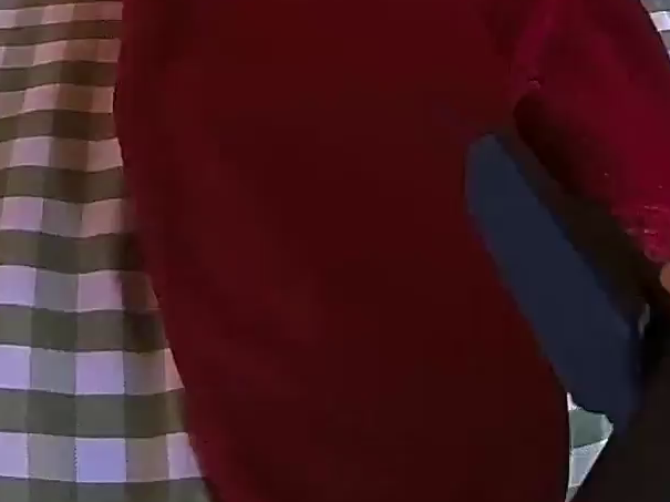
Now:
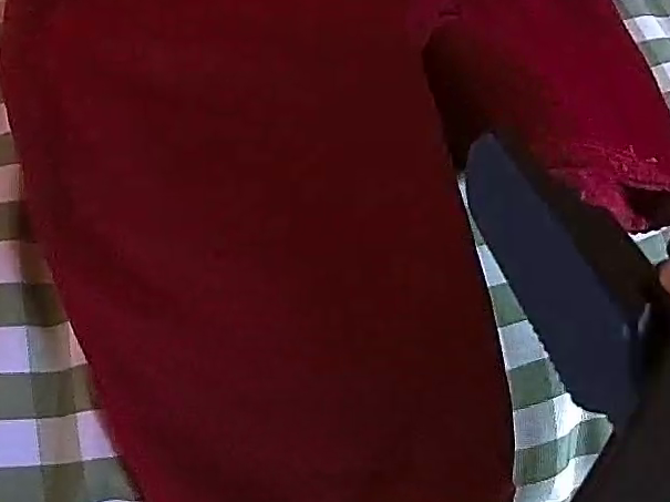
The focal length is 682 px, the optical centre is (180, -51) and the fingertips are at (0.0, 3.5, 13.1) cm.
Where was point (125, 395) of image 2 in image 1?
[213, 419]
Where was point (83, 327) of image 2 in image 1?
[181, 354]
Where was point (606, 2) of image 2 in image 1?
out of view
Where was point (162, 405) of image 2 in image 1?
[245, 430]
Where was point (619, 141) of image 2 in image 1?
out of view
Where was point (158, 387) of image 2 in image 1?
[244, 413]
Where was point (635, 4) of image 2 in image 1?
out of view
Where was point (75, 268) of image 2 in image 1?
[174, 299]
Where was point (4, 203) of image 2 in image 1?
[106, 234]
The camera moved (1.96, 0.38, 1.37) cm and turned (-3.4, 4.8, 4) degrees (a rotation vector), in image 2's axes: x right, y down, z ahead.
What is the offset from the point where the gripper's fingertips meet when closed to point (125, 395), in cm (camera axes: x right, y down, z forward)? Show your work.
Same point in image 1: (213, 419)
Lens distortion: too large to triangulate
Depth ≈ 14.6 cm
Right of the camera ≈ -1.4 cm
Down from the camera ≈ 11.3 cm
From the fingertips = (right, down, depth) - fingertips = (-1.4, 11.3, 14.6) - (0.0, 3.5, 13.1) = (-1.4, 7.8, 1.5) cm
Is that point where the fingertips would close? no
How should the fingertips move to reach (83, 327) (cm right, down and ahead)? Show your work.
Same point in image 1: (181, 354)
Lens distortion: too large to triangulate
Depth ≈ 15.6 cm
Right of the camera ≈ -2.5 cm
Down from the camera ≈ 9.8 cm
From the fingertips = (right, down, depth) - fingertips = (-2.5, 9.8, 15.6) - (0.0, 3.5, 13.1) = (-2.5, 6.3, 2.5) cm
Is that point where the fingertips would close? no
